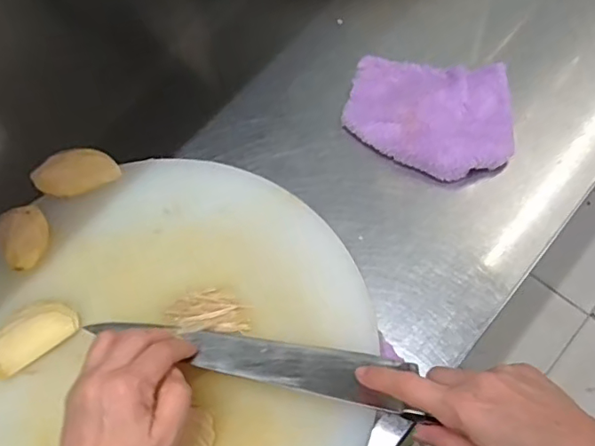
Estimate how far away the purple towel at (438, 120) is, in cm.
51.8
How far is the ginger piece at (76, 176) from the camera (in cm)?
48.7
